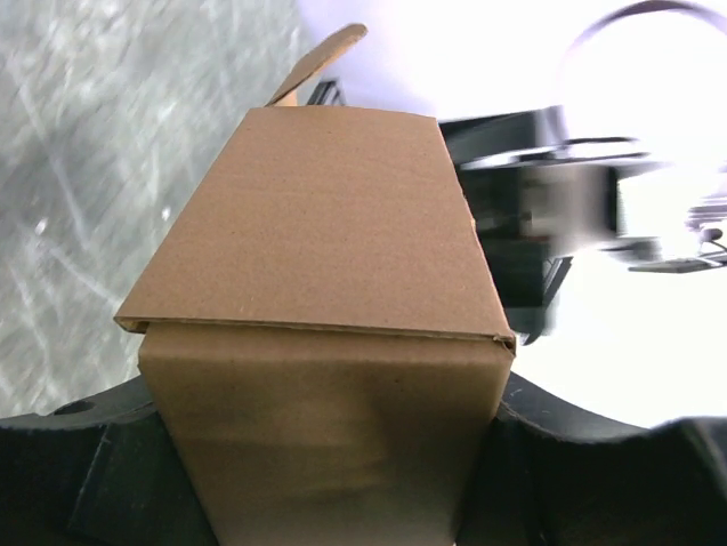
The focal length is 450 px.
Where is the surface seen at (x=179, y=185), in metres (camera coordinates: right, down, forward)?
(-0.159, -0.075, 0.384)

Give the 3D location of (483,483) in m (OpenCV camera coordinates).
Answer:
(0.022, 0.038, 0.080)

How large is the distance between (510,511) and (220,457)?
0.161ft

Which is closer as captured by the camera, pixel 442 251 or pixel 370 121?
pixel 442 251

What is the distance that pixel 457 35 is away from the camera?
0.661 metres

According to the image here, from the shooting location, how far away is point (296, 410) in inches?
2.82

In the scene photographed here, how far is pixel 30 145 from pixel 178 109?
146 mm

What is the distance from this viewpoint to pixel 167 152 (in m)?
0.371

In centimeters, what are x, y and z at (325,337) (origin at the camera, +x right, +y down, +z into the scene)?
(-0.6, 1.0, 6.8)

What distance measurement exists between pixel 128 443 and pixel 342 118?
105 mm

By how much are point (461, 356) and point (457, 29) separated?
0.706m

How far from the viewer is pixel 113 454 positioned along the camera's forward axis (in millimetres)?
60

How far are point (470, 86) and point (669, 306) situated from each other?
30.54 inches

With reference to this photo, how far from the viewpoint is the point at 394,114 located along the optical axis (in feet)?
0.458

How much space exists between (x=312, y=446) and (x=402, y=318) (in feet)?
0.094

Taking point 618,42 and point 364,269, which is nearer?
point 364,269

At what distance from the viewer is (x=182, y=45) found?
393 mm

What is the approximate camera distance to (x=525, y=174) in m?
0.279

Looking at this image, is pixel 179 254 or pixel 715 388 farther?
pixel 715 388

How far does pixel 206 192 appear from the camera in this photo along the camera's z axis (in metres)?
0.096

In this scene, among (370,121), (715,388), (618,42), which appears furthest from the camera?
(715,388)

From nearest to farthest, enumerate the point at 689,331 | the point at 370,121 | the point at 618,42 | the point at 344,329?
the point at 344,329 → the point at 370,121 → the point at 618,42 → the point at 689,331

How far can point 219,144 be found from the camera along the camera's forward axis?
17.34 inches
